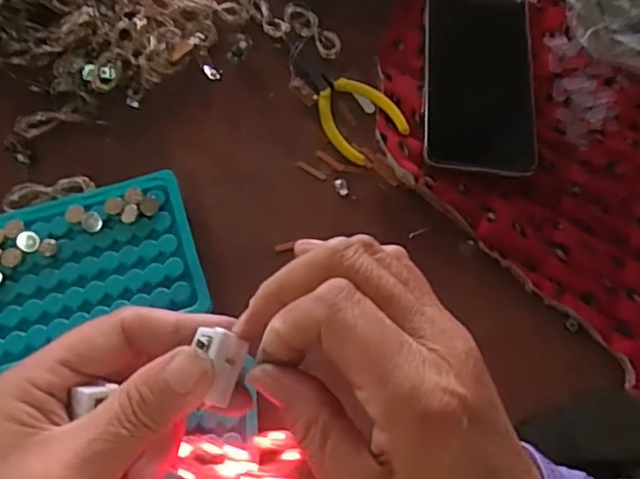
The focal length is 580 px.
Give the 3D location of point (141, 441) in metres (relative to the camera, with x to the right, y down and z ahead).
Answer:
(-0.063, 0.071, 0.205)

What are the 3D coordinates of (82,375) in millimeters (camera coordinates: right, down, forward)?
(-90, 52, 222)

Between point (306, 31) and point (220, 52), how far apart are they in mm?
67

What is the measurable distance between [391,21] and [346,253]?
0.980ft

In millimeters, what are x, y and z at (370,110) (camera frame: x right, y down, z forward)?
(36, -93, 420)

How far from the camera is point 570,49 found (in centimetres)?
43.9

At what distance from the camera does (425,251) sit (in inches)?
14.87

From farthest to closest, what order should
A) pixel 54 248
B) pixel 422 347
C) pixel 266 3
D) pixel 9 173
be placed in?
1. pixel 266 3
2. pixel 9 173
3. pixel 54 248
4. pixel 422 347

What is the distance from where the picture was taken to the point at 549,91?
42.4 cm

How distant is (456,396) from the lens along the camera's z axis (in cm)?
18.0

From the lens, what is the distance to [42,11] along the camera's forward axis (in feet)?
1.387

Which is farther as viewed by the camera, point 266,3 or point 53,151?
point 266,3

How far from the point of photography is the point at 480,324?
0.364m

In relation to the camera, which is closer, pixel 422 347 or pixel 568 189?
pixel 422 347

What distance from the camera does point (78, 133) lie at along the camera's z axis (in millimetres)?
400

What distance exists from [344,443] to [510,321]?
199 millimetres

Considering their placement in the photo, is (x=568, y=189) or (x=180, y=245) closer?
(x=180, y=245)

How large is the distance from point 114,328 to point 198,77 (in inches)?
9.50

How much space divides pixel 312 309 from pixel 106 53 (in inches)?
11.47

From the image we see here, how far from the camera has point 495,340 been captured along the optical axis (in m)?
0.359

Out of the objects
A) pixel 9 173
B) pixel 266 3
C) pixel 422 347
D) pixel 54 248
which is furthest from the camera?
pixel 266 3

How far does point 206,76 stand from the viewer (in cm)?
41.8

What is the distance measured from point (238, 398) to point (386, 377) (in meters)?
0.075
